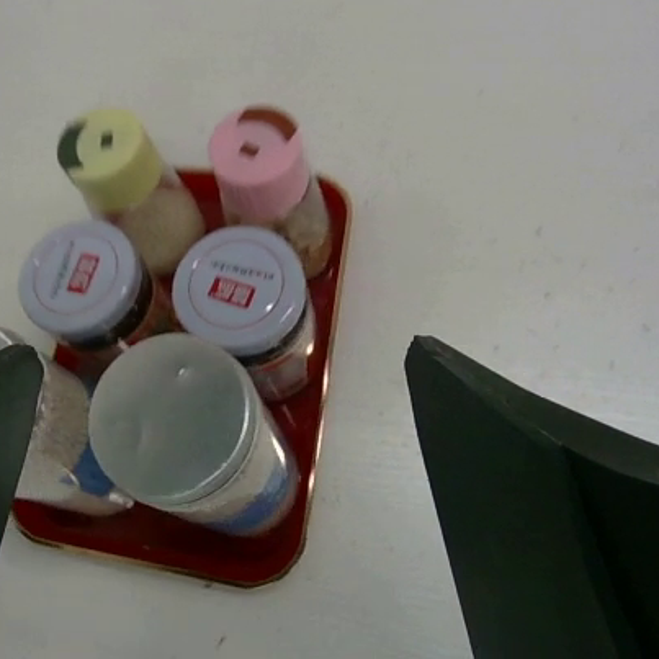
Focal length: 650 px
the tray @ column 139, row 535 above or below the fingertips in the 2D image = below
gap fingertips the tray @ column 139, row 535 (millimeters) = 237
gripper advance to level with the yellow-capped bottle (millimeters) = 169
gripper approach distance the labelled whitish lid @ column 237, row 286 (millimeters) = 102
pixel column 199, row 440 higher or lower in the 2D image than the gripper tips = lower
